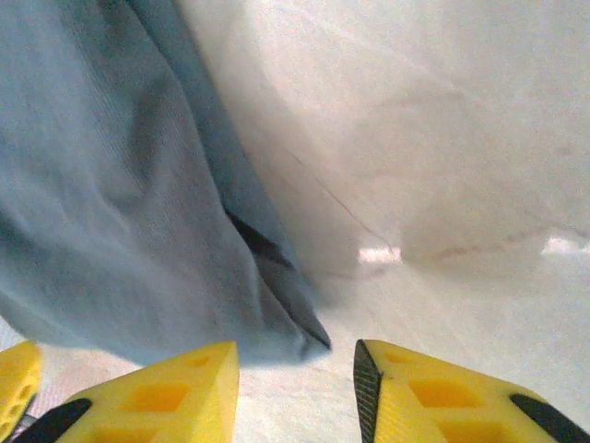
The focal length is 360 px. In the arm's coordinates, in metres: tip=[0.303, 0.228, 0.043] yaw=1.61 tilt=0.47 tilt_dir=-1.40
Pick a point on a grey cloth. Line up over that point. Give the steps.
Grey cloth: pixel (148, 161)
Going straight down, the gripper lands at: (340, 285)
Gap right in the image ≈ -0.055 m
Gap up in the image ≈ 0.040 m
Image right, in the arm's axes = (cos(yaw), sin(yaw)) = (cos(1.61), sin(1.61)) = (-0.039, 0.999)
Image up, in the arm's axes = (-sin(yaw), cos(yaw)) = (-0.999, -0.039)
Move = gap right × image right + gap up × image up = -0.055 × (-0.039, 0.999) + 0.040 × (-0.999, -0.039) = (-0.038, -0.057) m
Target = tip + move = (0.303, 0.228) + (-0.038, -0.057) = (0.265, 0.171) m
Distance to move = √((-0.038)² + (-0.057)²) = 0.069 m
Lined up already (within 0.02 m)? 0.069 ≥ 0.02, so no
